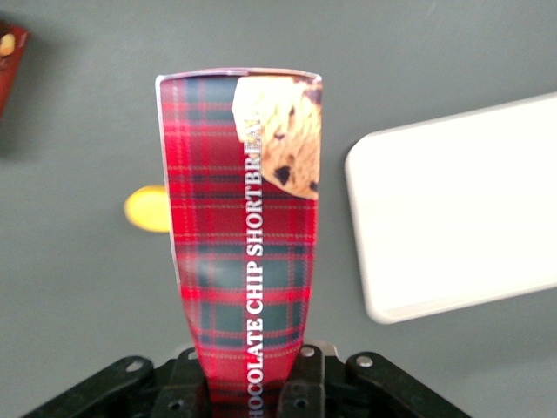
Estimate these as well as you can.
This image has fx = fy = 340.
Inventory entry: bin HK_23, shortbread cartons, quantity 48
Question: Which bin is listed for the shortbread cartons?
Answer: HK_23

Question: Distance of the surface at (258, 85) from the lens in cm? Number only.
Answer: 8

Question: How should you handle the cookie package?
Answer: Grip it gently so the package and the cookies inside aren't crushed.

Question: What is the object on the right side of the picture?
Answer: A pale, rounded-corner tray or board

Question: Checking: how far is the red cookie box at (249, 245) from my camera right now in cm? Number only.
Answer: 10

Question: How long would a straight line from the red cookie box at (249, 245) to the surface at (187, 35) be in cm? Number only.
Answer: 35

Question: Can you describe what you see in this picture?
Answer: My black gripper is at the bottom of the view by a red plaid shortbread package, with a pale rounded-corner object, a small yellow item and part of another red item on a grey surface.

